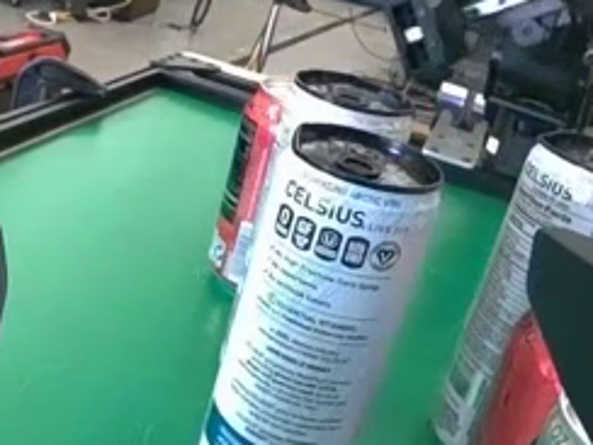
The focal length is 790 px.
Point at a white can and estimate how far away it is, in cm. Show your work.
Pixel: (346, 220)
Opposite edges: (234, 318), (383, 363)
Size in pixels = √((383 - 234)² + (363 - 318)²) = 156 px
Physical size ≈ 5.2 cm
Distance from the camera = focal length · physical size / size in pixels = 790 · 5.2 / 156 = 26.3 cm
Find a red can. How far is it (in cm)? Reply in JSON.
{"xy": [523, 397], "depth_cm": 24.8}
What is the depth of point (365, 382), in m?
0.269
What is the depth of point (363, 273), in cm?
24.8
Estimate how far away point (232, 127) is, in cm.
72.9
